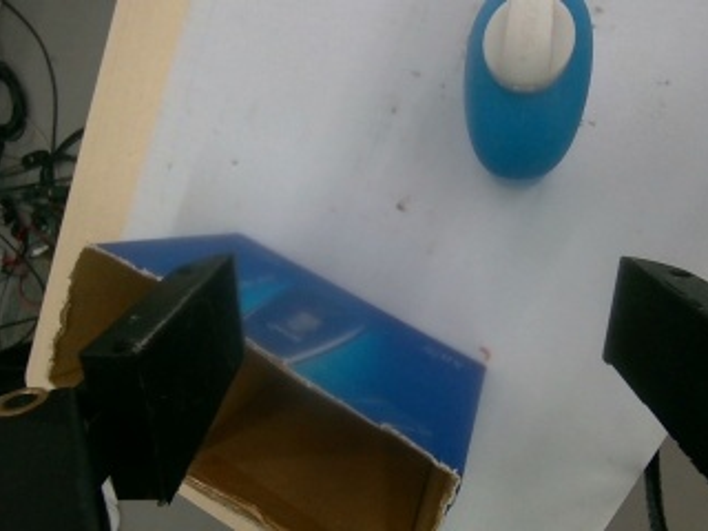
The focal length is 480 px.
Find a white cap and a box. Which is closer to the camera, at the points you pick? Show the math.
White cap: at (529, 27), depth ≈ 16.8 cm
Box: at (332, 452), depth ≈ 35.9 cm
Compare the depths: 16.8 < 35.9
Closer: white cap
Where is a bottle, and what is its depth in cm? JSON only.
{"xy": [527, 67], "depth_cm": 17.5}
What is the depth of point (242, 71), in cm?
41.1
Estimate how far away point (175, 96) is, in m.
0.433
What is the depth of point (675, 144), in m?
0.328
